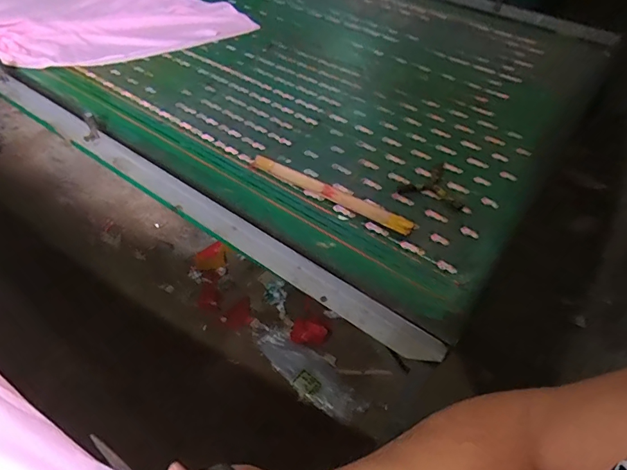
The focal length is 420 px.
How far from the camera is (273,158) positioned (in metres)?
0.921

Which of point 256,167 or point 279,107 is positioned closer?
point 256,167

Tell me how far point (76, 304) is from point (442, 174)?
4.820 feet

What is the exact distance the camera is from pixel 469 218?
0.817 metres

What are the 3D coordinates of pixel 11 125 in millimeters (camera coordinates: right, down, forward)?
(-1614, -585, 2245)

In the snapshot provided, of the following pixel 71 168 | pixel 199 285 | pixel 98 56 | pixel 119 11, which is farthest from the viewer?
pixel 71 168

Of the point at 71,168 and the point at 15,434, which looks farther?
the point at 71,168

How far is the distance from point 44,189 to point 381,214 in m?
1.721

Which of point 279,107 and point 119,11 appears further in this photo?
point 119,11

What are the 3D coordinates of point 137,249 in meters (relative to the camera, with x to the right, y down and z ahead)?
(-0.753, 0.062, 1.795)

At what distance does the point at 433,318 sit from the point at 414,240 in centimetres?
15.9

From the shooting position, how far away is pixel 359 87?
109.7 centimetres

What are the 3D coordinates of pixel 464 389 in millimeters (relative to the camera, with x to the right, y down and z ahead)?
(536, 550, 1496)

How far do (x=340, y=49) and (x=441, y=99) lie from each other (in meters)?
0.338

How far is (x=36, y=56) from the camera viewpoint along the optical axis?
1.149m

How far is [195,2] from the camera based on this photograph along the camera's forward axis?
4.366 ft

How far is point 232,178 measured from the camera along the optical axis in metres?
0.883

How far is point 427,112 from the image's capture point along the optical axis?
3.372 feet

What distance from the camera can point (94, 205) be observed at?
191.4cm

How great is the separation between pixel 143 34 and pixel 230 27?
256 mm

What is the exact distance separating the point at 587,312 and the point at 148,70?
1.750 meters

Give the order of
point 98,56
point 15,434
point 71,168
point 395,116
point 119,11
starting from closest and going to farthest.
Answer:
point 15,434 → point 395,116 → point 98,56 → point 119,11 → point 71,168

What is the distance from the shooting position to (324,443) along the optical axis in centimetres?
119.3
